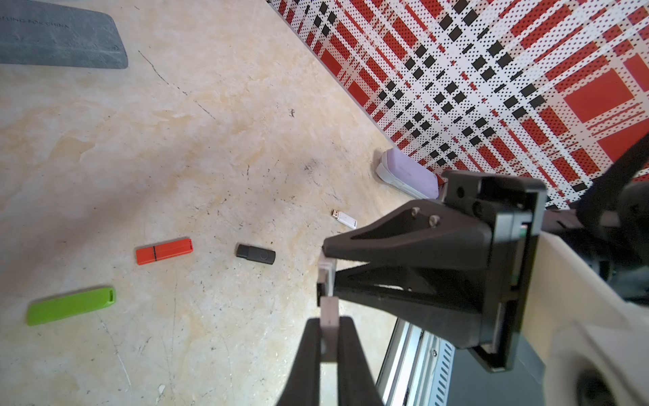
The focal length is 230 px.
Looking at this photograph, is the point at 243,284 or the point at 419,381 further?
the point at 419,381

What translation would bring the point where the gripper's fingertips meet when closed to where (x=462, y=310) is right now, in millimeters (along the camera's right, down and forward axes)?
(68, 2, 21)

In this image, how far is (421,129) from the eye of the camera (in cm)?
64.9

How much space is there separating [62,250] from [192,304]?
13.8cm

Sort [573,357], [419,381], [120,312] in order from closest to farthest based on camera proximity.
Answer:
[573,357] < [120,312] < [419,381]

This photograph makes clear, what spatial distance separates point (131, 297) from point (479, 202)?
339mm

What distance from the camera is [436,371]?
0.411m

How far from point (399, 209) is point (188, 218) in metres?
0.282

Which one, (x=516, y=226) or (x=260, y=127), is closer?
(x=516, y=226)

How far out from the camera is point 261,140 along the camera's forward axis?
1.358 feet

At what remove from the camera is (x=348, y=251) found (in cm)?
12.5

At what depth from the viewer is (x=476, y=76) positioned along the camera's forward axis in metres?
0.520

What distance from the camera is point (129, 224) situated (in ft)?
0.896

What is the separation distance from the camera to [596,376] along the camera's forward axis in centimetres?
6.7

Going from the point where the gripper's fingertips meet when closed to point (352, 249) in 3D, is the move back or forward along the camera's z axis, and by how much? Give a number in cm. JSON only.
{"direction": "forward", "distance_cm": 2.9}

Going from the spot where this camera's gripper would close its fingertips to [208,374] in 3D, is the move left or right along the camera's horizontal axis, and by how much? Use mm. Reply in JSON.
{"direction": "left", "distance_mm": 137}

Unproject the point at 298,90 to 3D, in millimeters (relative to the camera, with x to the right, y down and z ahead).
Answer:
(-66, -233, 514)

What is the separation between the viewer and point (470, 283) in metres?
0.122

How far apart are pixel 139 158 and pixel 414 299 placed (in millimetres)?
365

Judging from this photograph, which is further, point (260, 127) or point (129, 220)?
point (260, 127)

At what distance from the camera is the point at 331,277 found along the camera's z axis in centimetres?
12.1

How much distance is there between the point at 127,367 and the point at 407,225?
303mm

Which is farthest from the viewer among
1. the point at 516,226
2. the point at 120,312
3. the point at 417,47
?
the point at 417,47

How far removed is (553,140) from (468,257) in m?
0.614

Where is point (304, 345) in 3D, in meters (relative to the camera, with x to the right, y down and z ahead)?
(-0.008, 0.045, 0.076)

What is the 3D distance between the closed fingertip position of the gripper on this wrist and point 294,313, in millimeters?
263

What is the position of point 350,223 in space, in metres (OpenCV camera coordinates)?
(0.043, 0.041, 0.439)
